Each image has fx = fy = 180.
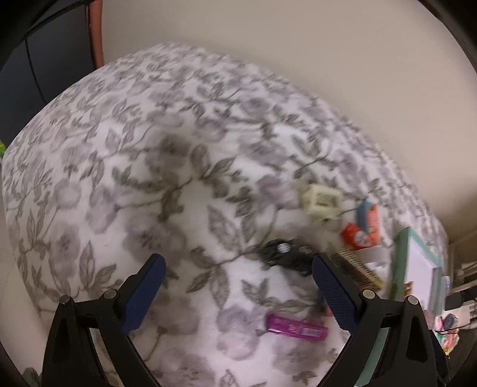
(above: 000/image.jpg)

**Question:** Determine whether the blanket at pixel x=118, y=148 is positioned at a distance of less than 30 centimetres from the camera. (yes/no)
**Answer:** yes

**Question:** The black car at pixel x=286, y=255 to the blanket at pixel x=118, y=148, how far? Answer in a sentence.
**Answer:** The Euclidean distance from the black car at pixel x=286, y=255 to the blanket at pixel x=118, y=148 measures 25.6 centimetres.

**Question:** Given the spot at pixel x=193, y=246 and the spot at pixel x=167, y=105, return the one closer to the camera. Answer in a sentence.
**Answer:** Of the spot at pixel x=167, y=105 and the spot at pixel x=193, y=246, the one nearer the lens is the spot at pixel x=193, y=246.

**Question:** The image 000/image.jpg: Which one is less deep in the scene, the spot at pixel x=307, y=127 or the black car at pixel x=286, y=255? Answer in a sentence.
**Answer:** Comparing the spot at pixel x=307, y=127 and the black car at pixel x=286, y=255, the smaller distance from the camera belongs to the black car at pixel x=286, y=255.

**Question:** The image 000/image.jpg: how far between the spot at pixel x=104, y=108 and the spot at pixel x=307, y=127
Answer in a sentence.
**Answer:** The 3D distance between the spot at pixel x=104, y=108 and the spot at pixel x=307, y=127 comes to 39.3 centimetres.

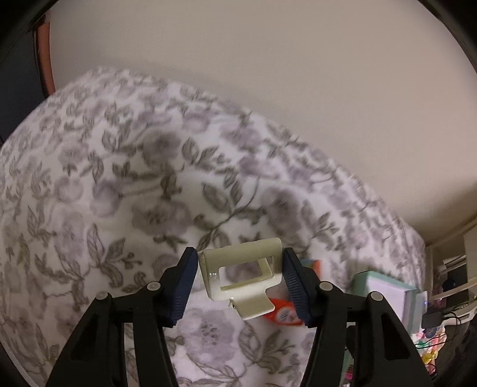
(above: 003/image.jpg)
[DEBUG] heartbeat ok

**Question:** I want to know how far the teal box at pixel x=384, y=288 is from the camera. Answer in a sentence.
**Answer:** The z-distance from the camera to the teal box at pixel x=384, y=288 is 23.7 centimetres.

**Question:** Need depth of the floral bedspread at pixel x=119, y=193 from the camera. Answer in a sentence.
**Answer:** The camera depth at the floral bedspread at pixel x=119, y=193 is 20.4 centimetres.

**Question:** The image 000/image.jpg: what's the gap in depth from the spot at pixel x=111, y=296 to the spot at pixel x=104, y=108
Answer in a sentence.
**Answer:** The depth gap between the spot at pixel x=111, y=296 and the farther spot at pixel x=104, y=108 is 18.3 centimetres.

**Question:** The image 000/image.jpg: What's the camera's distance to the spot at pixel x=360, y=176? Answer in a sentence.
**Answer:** Along the camera's viewing axis, the spot at pixel x=360, y=176 is 28.0 centimetres out.

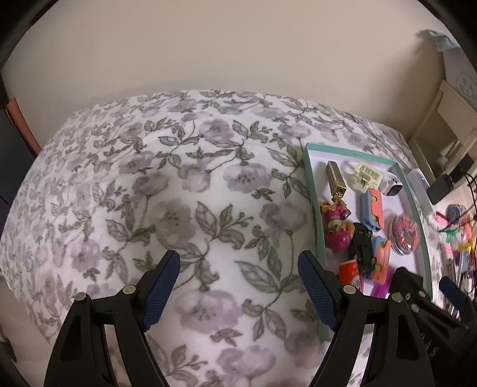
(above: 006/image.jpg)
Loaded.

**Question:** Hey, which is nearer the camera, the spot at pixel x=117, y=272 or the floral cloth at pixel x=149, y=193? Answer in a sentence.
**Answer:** Of the spot at pixel x=117, y=272 and the floral cloth at pixel x=149, y=193, the one in front from the camera's view is the spot at pixel x=117, y=272.

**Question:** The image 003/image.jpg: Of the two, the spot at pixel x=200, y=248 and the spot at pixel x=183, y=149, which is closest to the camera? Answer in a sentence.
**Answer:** For the spot at pixel x=200, y=248 versus the spot at pixel x=183, y=149, closer to the camera is the spot at pixel x=200, y=248.

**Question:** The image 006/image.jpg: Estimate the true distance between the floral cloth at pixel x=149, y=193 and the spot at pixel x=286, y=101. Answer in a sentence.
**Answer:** Taking depth into account, the floral cloth at pixel x=149, y=193 and the spot at pixel x=286, y=101 are 37.7 centimetres apart.

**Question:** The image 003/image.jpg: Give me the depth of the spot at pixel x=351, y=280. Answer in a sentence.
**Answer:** From the look of it, the spot at pixel x=351, y=280 is 23.2 centimetres from the camera.

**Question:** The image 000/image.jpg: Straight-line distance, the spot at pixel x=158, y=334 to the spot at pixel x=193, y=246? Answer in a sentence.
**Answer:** As the crow flies, the spot at pixel x=158, y=334 to the spot at pixel x=193, y=246 is 10.2 centimetres.

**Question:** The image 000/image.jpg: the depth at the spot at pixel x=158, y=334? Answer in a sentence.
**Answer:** From the look of it, the spot at pixel x=158, y=334 is 13.6 centimetres from the camera.

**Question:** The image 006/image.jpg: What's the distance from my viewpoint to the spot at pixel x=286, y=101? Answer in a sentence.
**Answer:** The distance from the camera to the spot at pixel x=286, y=101 comes out to 39.4 centimetres.

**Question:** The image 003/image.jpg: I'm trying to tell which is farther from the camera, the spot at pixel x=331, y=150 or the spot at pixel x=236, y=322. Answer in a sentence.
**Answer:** Of the spot at pixel x=331, y=150 and the spot at pixel x=236, y=322, the camera is farther from the spot at pixel x=331, y=150.

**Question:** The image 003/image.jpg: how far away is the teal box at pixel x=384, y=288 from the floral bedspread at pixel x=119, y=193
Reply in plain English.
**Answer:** Straight-line distance, the floral bedspread at pixel x=119, y=193 to the teal box at pixel x=384, y=288: 46.7 centimetres.

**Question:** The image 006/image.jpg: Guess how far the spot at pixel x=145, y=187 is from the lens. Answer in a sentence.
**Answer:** The distance between the lens and the spot at pixel x=145, y=187 is 26.8 centimetres.

